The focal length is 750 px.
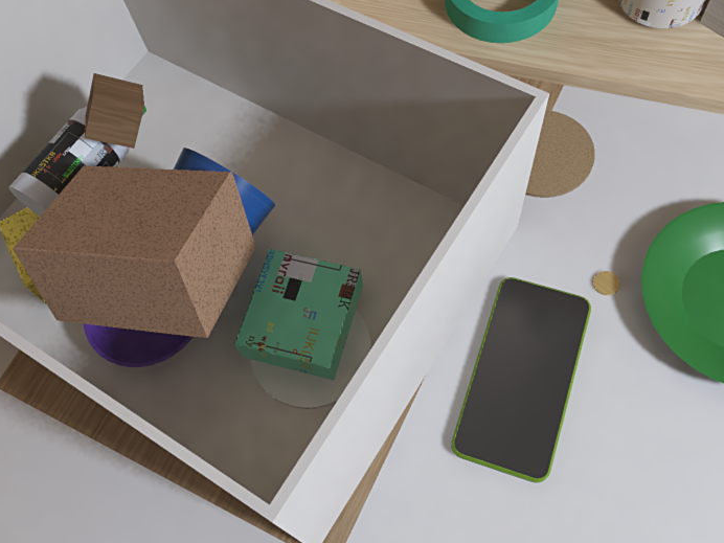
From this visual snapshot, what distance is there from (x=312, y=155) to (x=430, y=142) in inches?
5.03

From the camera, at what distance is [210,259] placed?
485 mm

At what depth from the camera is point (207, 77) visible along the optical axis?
2.299 feet

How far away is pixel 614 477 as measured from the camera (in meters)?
0.529

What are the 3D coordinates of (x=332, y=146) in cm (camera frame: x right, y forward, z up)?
(-2.6, 66.3, 11.0)

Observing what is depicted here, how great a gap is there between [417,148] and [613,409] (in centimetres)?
24.7

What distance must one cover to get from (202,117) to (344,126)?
145 millimetres

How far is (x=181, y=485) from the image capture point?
0.547 m

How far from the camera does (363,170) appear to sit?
65.0 cm

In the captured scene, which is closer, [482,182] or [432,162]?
[482,182]

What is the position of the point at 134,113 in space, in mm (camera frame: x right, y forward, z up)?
(-168, 551, 116)

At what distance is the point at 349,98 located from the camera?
0.590 meters

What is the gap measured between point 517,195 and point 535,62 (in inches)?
7.34

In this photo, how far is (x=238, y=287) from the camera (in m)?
0.611

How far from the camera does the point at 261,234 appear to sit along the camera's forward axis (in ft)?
2.067

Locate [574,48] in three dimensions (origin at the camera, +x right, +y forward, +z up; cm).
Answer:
(18.9, 67.3, 19.8)

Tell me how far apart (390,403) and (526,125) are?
19.8cm

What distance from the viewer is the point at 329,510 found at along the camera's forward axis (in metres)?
0.486

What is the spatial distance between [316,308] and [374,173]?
15.0cm
